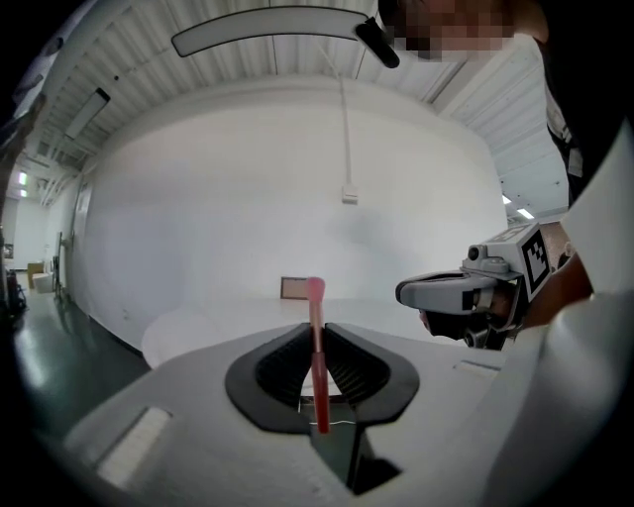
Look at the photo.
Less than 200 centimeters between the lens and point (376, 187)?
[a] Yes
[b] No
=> [a] Yes
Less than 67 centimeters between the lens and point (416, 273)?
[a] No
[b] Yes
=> [a] No
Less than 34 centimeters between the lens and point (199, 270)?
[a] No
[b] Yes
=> [a] No
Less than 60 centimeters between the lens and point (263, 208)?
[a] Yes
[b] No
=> [b] No
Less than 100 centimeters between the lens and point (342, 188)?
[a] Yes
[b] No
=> [a] Yes
